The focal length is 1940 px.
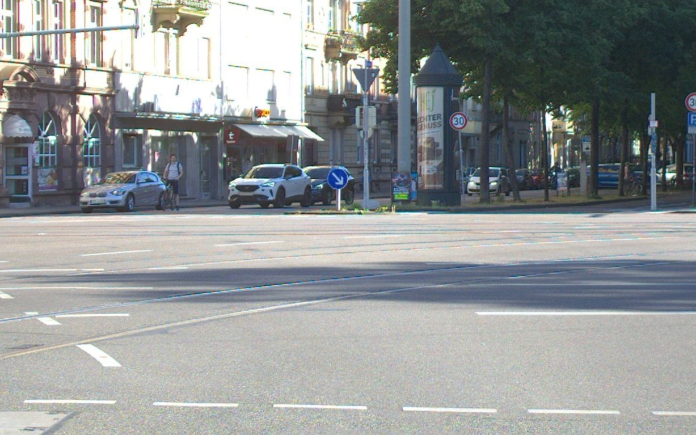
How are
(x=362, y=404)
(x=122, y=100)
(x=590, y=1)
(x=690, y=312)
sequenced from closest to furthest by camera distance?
(x=362, y=404)
(x=690, y=312)
(x=590, y=1)
(x=122, y=100)

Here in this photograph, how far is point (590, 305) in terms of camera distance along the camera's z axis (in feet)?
59.3

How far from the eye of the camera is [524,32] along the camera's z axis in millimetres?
69723

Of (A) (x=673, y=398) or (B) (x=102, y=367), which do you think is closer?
(A) (x=673, y=398)

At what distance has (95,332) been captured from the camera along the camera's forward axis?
1506cm

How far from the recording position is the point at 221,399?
36.7ft

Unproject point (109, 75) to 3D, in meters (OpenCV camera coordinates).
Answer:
(-9.13, -5.40, 74.63)

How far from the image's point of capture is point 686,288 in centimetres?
1997

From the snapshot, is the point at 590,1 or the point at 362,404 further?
the point at 590,1

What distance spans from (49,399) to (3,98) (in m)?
57.3

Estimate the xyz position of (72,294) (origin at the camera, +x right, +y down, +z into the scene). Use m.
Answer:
(-2.66, 0.74, 18.89)

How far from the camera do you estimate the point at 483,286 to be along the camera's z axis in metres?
19.8

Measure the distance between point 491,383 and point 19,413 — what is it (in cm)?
314

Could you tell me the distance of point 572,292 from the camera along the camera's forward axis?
62.7ft

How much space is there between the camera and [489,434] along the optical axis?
33.3 ft

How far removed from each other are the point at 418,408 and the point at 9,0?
58503mm

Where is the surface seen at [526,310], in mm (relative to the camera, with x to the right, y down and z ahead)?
(1605, 833, 17520)

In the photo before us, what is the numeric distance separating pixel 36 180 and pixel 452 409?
60656mm

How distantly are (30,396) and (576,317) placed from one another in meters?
6.75

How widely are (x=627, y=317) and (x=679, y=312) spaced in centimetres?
65

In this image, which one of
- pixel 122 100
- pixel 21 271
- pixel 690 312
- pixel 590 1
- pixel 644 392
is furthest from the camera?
pixel 122 100

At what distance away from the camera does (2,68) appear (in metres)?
67.4

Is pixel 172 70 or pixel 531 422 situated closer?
pixel 531 422
